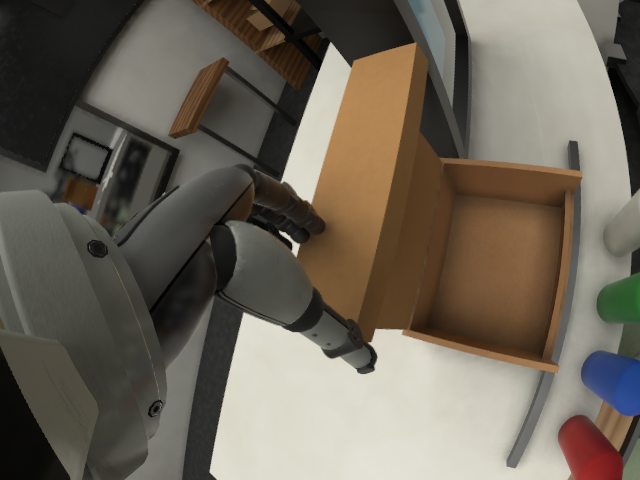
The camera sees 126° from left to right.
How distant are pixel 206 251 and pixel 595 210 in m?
0.524

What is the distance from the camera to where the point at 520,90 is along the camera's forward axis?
0.418 m

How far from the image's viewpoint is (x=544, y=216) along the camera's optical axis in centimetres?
35.7

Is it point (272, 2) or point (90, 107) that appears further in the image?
point (272, 2)

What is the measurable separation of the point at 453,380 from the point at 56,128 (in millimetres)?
1693

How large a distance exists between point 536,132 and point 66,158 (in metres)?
1.718

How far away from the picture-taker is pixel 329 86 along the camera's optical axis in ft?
2.311

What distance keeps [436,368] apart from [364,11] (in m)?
0.473

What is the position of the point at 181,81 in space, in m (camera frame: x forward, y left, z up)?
(1.434, 0.831, 0.951)

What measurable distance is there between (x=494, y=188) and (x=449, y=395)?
1.066ft

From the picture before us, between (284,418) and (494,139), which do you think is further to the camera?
(284,418)

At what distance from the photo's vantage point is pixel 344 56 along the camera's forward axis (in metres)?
0.260

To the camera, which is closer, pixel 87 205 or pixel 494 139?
pixel 494 139

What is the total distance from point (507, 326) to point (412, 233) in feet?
0.734

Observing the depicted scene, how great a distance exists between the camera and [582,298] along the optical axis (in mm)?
301

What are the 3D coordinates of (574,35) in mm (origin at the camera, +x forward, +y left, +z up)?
(349, -562, 452)

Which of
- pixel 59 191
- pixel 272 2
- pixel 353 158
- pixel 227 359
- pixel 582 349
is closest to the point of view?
pixel 353 158

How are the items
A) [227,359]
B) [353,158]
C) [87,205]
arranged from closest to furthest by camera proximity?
[353,158], [87,205], [227,359]

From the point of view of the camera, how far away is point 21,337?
13mm

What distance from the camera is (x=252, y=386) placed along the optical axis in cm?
59.6

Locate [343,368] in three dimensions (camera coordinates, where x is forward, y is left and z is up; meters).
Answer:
(0.492, -0.043, -0.233)

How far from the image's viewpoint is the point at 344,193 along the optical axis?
0.594 ft

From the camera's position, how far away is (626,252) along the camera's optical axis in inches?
9.66
